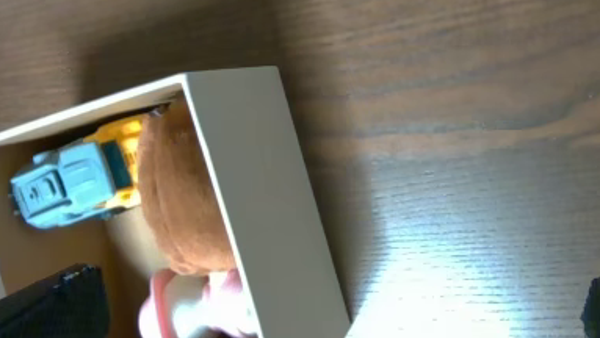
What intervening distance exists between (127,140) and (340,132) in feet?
0.45

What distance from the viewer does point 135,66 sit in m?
0.38

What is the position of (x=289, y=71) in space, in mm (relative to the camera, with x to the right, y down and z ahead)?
(-7, -65, 334)

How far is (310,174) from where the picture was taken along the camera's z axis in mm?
343

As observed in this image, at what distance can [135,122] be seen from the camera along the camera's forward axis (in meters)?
0.34

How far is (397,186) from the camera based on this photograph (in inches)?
12.66

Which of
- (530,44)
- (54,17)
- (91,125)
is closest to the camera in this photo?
(530,44)

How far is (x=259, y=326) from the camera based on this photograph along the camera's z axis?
0.840 ft

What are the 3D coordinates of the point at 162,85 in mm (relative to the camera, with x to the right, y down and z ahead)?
(-67, -41, 251)

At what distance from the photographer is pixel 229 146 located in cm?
26.5

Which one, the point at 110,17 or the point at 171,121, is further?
the point at 110,17

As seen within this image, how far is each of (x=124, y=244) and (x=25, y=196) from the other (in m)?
0.09

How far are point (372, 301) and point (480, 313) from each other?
7.0 centimetres

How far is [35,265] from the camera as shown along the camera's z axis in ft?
1.20

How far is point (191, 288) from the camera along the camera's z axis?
0.35 metres

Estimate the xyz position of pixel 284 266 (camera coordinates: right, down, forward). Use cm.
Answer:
(-0.8, 5.3, 28.8)

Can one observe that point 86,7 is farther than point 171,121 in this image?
Yes

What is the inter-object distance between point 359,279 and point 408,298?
34mm

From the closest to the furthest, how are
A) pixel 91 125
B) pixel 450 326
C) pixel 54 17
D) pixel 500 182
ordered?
pixel 500 182
pixel 450 326
pixel 91 125
pixel 54 17

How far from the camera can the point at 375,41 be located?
307 millimetres

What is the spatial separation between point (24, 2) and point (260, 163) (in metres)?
0.26

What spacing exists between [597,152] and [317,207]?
0.574ft

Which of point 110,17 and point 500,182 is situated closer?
point 500,182
